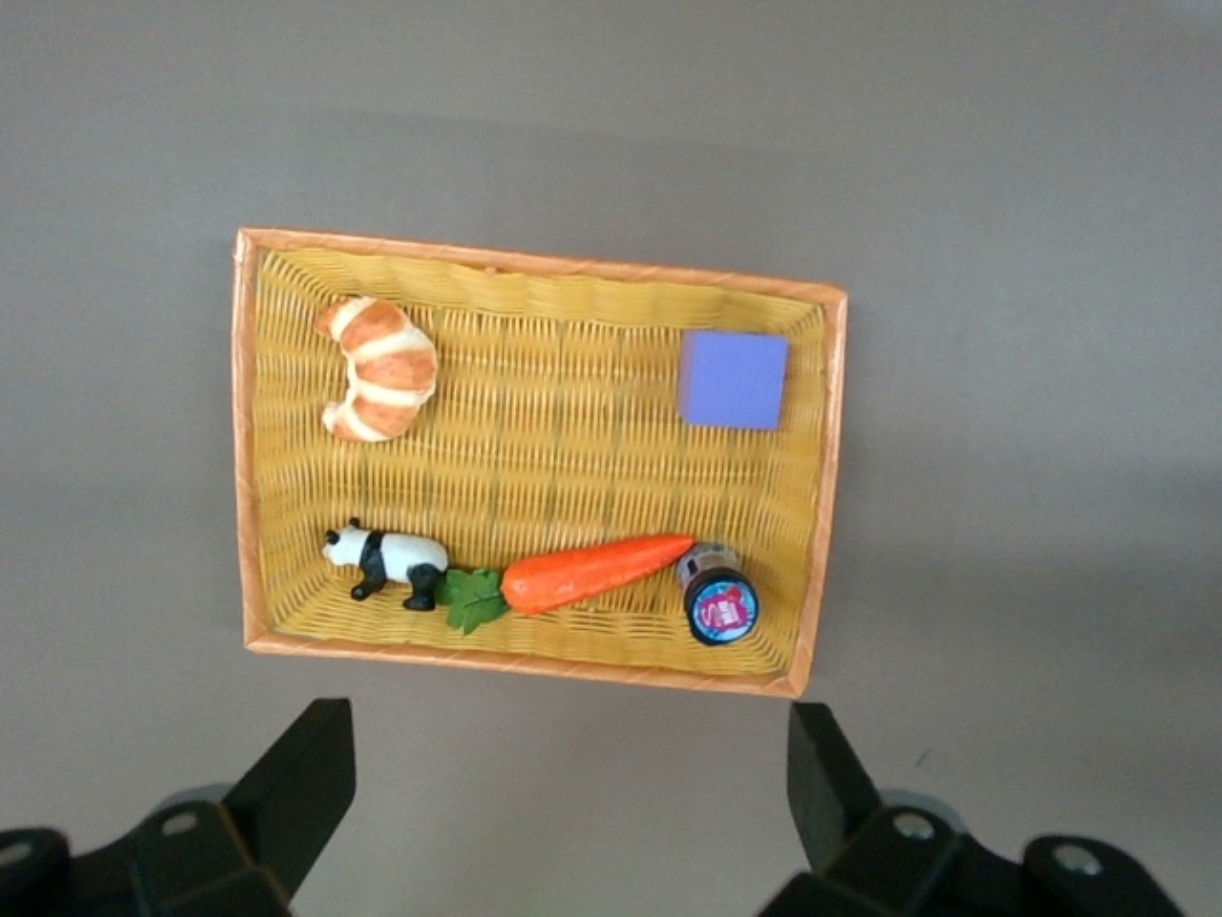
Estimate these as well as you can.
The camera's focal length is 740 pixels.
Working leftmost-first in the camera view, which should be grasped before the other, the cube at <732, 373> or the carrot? the carrot
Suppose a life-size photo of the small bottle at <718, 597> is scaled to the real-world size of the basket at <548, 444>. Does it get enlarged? yes
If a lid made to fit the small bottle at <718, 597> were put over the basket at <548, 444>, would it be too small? yes
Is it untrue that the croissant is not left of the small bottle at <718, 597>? yes
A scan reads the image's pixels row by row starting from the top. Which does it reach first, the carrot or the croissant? the croissant
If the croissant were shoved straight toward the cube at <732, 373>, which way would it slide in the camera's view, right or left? right
